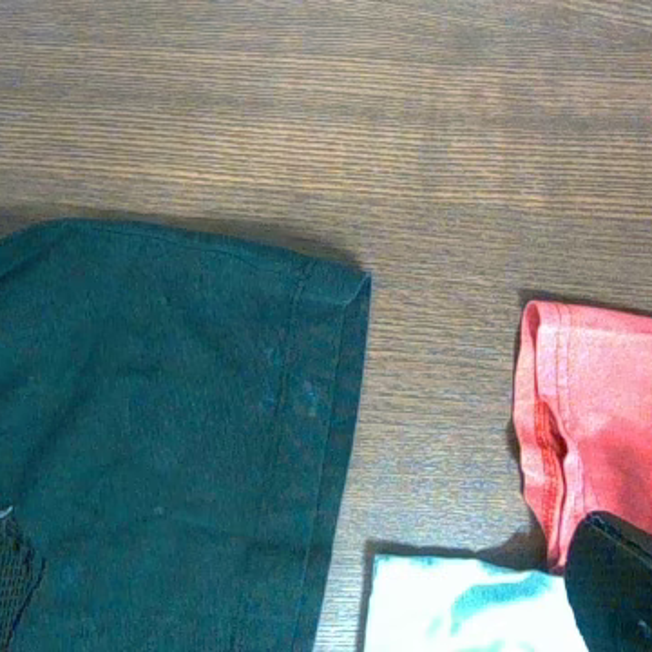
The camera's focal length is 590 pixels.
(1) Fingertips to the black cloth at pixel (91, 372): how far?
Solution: 177 mm
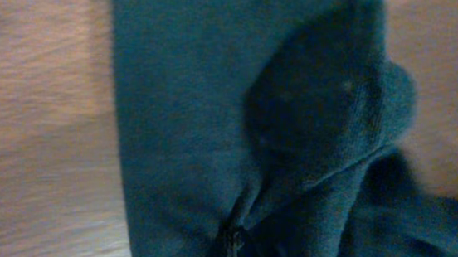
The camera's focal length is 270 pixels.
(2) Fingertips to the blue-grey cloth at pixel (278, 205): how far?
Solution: 24 mm
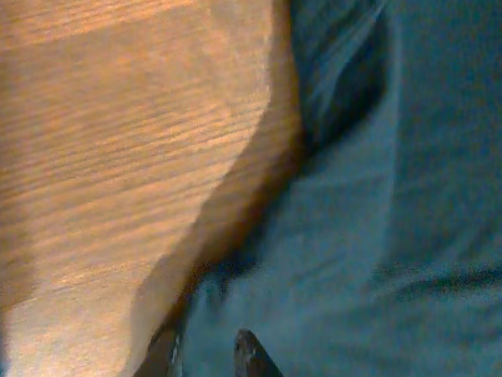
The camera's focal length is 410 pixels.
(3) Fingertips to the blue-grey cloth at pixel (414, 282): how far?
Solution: 166 mm
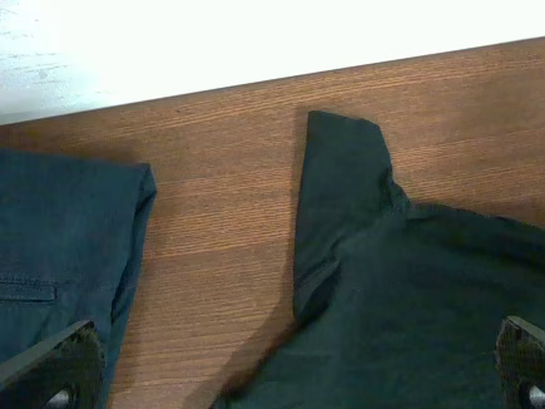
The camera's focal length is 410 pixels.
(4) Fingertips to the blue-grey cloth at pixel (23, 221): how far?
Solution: 310 mm
